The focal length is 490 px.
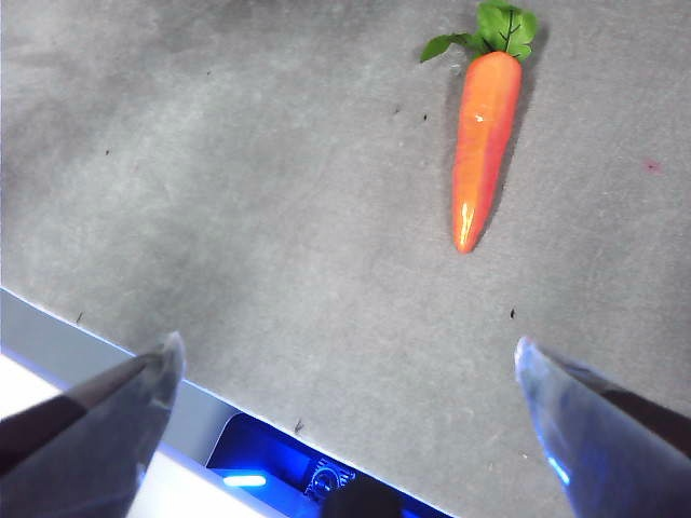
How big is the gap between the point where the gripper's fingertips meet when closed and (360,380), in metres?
0.208

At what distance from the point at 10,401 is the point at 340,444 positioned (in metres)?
0.294

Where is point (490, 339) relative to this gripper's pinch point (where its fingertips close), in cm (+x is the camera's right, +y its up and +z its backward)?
(8.9, -2.8, -18.4)

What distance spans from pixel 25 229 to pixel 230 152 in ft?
0.709

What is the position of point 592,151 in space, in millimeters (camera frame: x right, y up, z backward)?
(163, 72, -334)

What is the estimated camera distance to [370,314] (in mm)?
344

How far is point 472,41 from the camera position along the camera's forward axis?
1.163 feet

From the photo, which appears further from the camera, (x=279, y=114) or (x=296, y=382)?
(x=279, y=114)

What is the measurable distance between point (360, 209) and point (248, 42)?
0.208 meters

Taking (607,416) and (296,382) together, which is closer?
(607,416)

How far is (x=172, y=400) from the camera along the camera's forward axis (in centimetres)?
12.2

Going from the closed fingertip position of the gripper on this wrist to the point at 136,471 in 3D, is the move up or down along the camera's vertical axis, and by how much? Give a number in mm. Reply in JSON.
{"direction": "down", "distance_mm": 21}

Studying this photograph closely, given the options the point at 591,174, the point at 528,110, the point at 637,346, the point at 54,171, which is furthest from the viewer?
the point at 54,171

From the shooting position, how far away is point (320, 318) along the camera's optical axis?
35.4cm

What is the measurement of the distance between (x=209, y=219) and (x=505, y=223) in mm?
235

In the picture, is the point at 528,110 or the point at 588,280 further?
the point at 528,110

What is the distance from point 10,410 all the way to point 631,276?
48.5 cm

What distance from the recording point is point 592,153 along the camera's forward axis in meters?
0.334

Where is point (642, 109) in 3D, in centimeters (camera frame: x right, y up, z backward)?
(19.7, 10.1, -33.3)

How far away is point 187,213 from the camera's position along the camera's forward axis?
41.2 cm

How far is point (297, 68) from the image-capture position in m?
0.427

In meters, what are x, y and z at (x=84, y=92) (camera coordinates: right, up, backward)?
(-0.271, 0.167, -0.492)

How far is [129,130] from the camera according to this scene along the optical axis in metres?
0.459

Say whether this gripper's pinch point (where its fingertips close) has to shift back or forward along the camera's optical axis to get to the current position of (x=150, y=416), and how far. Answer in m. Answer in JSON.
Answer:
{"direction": "back", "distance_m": 0.023}

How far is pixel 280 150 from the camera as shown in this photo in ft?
1.331

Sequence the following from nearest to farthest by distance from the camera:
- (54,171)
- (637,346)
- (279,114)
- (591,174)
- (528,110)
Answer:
(637,346) → (591,174) → (528,110) → (279,114) → (54,171)

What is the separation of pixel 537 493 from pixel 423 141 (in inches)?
9.79
